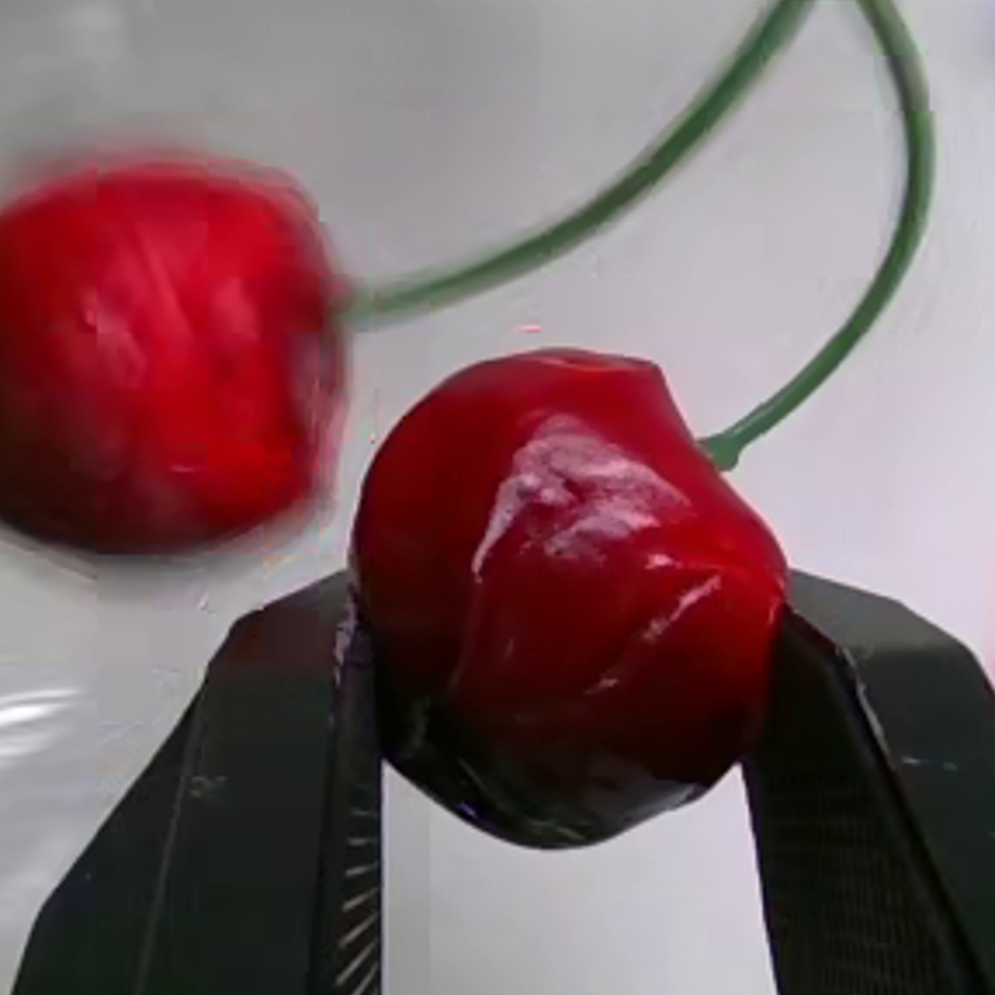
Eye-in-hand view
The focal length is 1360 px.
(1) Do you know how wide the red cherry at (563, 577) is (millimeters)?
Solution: 26mm.
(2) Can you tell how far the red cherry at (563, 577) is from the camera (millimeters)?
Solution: 82mm.
